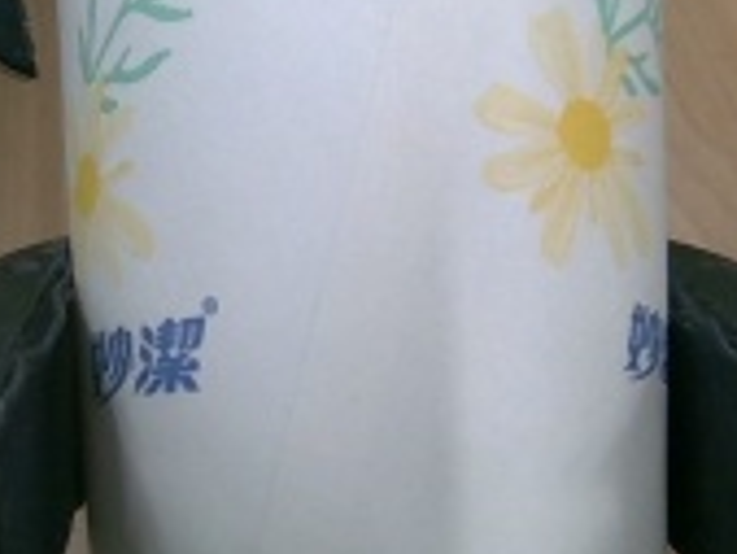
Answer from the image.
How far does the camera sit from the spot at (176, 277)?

Around 8 cm.

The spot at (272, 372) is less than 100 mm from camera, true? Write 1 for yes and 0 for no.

1

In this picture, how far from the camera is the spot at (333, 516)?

Estimated at 7 cm.

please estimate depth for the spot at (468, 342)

About 7 cm from the camera.

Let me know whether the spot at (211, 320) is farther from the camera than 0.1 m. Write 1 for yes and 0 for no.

0

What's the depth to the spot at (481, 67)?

It's roughly 7 cm from the lens.

